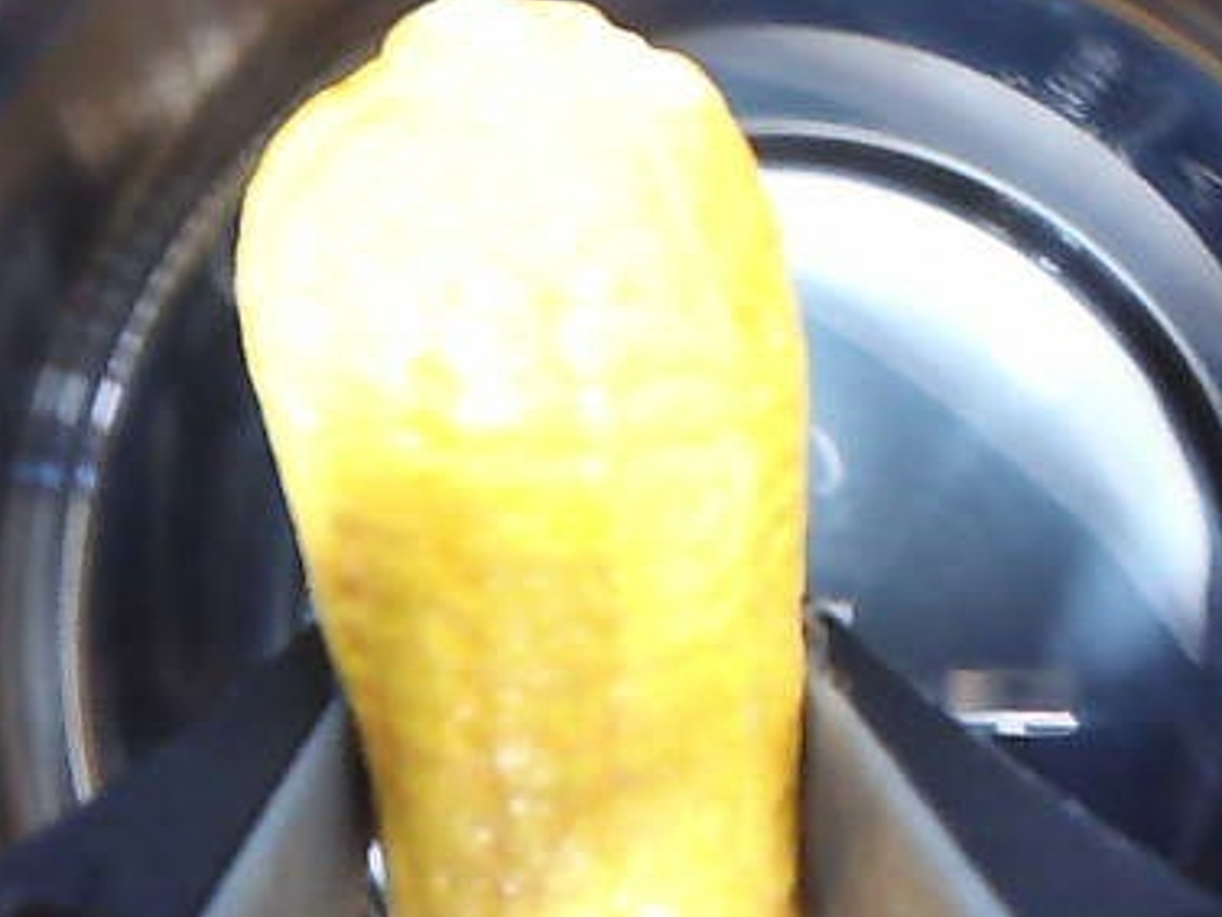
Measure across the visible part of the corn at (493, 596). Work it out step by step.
True size: about 3.6 cm
Edge pixels: (323, 635), (805, 526)
Size in the image = sqrt((805 - 323)^2 + (635 - 526)^2) = 494 px
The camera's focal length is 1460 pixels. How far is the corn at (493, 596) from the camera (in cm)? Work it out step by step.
Distance from the camera = focal length * true size / size in the image = 1460 * 3.6 / 494 = 10.6 cm
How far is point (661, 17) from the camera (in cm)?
19.8
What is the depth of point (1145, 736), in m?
0.206
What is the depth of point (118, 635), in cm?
18.6
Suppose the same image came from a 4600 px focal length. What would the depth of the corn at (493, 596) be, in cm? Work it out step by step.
Distance from the camera = focal length * true size / size in the image = 4600 * 3.6 / 494 = 33.5 cm
